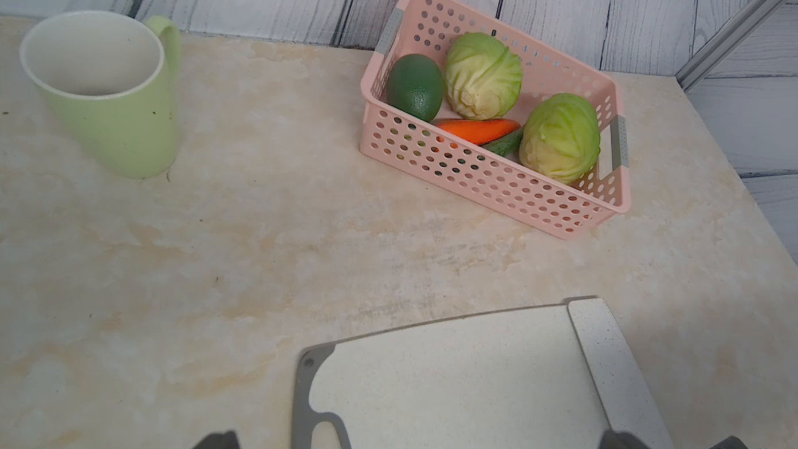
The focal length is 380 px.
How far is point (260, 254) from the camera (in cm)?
33.3
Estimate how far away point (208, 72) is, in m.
0.40
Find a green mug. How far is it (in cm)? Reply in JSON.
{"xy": [102, 63], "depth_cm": 29.2}
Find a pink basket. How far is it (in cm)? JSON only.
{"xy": [408, 144], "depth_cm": 38.2}
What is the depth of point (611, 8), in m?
0.56
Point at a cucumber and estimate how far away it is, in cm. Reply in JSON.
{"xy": [507, 144], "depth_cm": 46.1}
